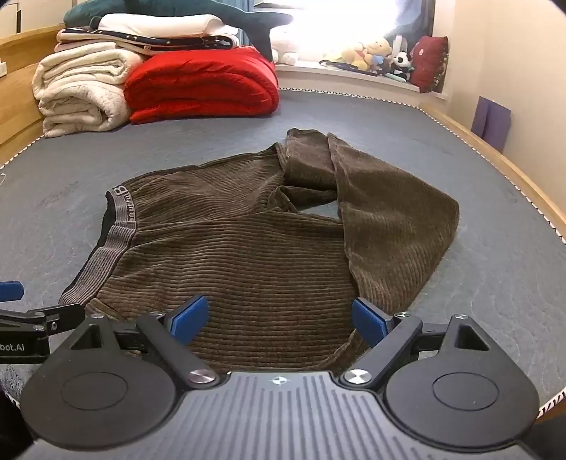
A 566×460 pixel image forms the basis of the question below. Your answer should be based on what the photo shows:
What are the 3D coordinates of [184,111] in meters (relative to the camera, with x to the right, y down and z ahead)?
(-0.320, -0.450, 0.808)

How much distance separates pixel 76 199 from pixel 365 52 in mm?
1654

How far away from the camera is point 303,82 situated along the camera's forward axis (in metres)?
1.216

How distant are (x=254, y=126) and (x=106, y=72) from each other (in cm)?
65.3

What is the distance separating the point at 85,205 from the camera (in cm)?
40.6

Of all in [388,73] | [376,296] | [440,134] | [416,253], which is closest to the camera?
[376,296]

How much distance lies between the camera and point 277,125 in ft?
2.530

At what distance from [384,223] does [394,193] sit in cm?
8.4

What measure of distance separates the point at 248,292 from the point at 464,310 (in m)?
0.264

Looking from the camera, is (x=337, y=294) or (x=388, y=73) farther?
(x=388, y=73)

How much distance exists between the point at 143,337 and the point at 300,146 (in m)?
0.506

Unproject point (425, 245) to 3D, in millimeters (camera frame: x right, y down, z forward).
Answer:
(200, 5, 317)

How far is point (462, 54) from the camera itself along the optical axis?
1003mm

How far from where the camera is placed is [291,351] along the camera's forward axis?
21.9cm

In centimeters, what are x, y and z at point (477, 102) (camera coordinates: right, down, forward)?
(117.6, -81.3, 107.2)

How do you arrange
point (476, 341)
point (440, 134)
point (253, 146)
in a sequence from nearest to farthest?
point (476, 341), point (253, 146), point (440, 134)

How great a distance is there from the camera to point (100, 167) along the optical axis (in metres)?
0.534

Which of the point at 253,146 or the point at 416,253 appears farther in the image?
the point at 253,146

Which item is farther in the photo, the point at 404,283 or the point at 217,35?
the point at 217,35

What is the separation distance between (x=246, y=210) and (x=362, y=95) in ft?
4.244

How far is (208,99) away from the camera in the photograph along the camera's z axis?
79.2cm

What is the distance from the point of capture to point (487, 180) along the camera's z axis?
0.606m

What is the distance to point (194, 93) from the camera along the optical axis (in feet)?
2.519
